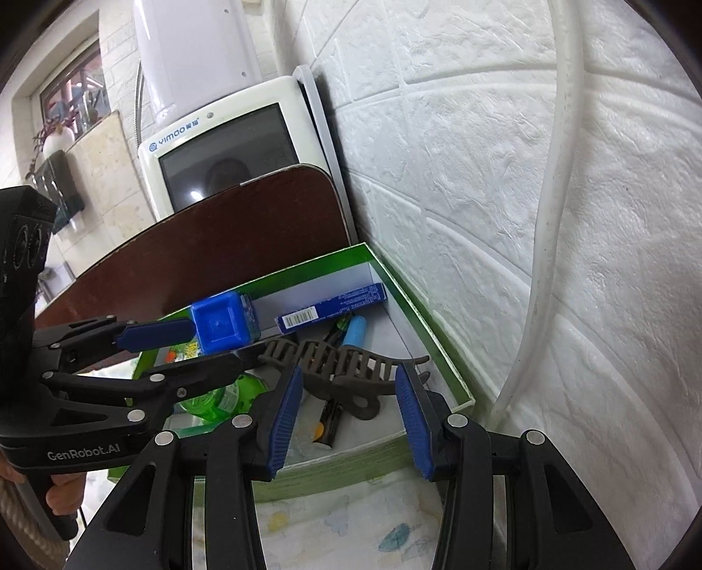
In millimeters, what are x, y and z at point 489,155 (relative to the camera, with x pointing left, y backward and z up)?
(-52, -84, 49)

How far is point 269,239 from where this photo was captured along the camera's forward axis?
275 mm

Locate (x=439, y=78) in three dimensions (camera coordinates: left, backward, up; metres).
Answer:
(-0.038, -0.087, 0.089)

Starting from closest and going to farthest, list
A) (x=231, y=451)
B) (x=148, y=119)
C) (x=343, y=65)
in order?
(x=231, y=451) < (x=343, y=65) < (x=148, y=119)

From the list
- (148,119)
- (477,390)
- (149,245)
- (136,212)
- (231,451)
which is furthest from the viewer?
(136,212)

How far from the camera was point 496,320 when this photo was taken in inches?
4.64

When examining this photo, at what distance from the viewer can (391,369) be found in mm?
186

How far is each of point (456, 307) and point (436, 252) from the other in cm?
3.6

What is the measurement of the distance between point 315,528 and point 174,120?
45.0 centimetres

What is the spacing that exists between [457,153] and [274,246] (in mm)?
219

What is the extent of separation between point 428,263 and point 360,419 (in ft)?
0.430

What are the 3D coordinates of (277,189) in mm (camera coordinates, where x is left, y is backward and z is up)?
(72, -252, 95)

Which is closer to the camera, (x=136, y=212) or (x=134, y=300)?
(x=134, y=300)

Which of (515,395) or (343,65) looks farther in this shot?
(343,65)

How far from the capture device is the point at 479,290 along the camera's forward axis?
0.126 meters

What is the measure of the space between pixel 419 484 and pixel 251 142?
360mm

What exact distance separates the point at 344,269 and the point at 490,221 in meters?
0.211

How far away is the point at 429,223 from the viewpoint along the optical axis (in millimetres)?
158

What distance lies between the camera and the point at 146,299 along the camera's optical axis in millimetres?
264

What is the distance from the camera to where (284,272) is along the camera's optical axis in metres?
0.283

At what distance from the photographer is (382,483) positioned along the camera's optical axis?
0.150 metres

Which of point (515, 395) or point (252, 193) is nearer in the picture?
point (515, 395)

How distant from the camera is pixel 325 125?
0.260 meters
